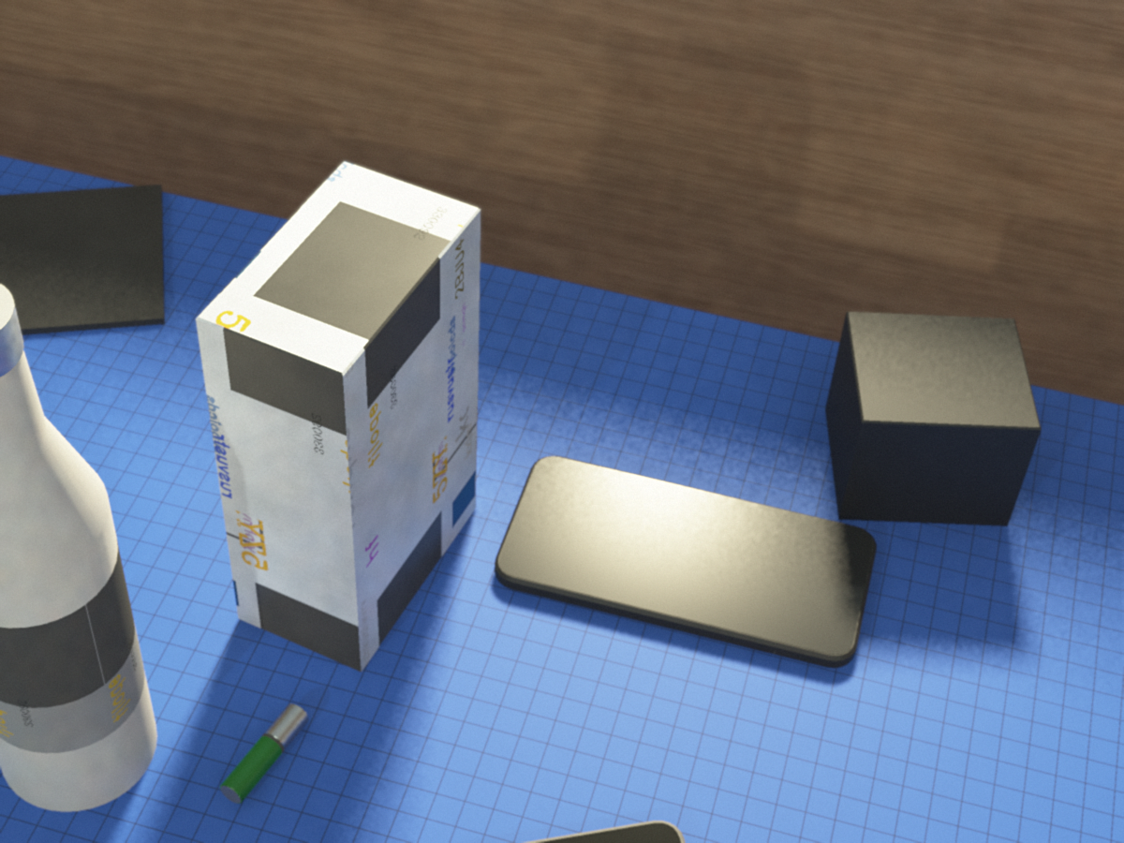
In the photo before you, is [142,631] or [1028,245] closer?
[142,631]

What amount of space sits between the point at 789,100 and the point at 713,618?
0.374 meters

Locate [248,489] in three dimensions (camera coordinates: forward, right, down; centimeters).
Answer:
(67.4, -11.9, 2.6)

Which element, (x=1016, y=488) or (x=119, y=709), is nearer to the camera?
(x=119, y=709)

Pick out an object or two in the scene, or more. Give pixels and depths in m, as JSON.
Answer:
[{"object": "phone", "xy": [689, 560], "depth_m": 0.765}]

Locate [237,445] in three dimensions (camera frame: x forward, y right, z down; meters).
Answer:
(0.658, -0.120, 0.009)

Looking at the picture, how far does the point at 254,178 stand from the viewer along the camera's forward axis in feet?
3.797

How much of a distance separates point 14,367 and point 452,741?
25.1cm

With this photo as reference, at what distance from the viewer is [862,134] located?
1005 mm

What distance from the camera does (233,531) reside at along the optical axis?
0.699 m

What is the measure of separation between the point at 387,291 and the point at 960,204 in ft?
1.609

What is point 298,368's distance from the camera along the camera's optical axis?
24.06 inches

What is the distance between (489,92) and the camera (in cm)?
105.6

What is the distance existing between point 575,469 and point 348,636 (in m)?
0.141

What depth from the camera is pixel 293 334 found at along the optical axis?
0.614 m

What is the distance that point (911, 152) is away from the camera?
1.004 m

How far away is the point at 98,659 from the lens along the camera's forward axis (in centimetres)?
62.4
